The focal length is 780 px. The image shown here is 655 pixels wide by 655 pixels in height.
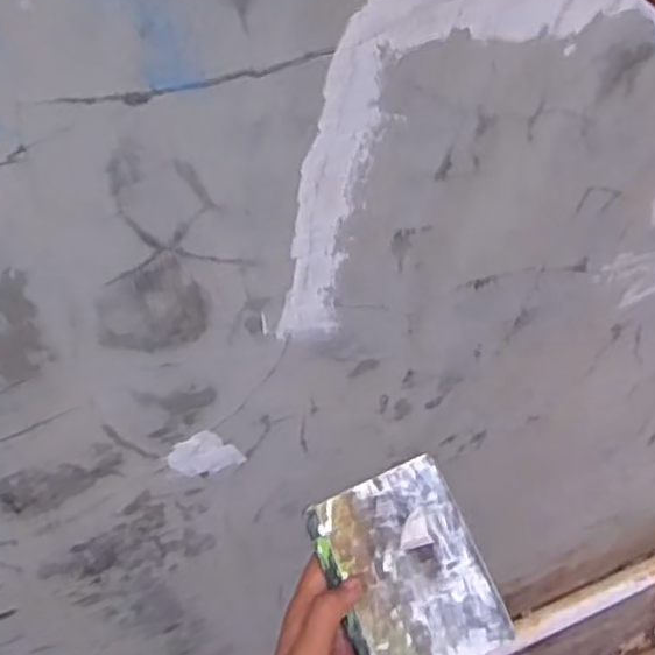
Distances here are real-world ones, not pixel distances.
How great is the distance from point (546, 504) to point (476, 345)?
0.461m

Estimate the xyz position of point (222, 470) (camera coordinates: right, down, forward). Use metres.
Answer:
(-0.073, 0.100, 0.560)

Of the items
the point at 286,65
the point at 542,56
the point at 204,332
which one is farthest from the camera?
the point at 204,332

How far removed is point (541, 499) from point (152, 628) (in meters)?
0.459

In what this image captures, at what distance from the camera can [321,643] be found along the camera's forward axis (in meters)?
0.435

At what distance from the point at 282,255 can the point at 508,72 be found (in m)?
0.143

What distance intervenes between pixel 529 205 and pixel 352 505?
213mm

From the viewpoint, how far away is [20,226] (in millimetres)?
329

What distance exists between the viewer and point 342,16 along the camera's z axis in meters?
0.305

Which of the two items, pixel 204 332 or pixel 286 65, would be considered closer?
pixel 286 65

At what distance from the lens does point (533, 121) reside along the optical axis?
0.398 m

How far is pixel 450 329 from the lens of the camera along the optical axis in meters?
0.526

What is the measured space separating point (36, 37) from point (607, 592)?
4.653ft

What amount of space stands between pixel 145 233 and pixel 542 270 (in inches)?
10.94

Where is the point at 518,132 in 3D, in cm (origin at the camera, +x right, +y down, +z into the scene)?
(10.0, -10.2, 39.9)

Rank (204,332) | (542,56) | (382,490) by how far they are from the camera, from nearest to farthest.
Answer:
(542,56) < (204,332) < (382,490)

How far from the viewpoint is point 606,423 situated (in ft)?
2.617

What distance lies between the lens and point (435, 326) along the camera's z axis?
0.514 meters

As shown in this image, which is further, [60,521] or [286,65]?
[60,521]

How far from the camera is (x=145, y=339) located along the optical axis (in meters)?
0.415

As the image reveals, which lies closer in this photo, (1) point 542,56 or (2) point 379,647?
(1) point 542,56

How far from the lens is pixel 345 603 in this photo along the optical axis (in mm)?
455

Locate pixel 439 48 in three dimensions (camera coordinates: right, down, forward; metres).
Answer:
(0.050, -0.122, 0.335)
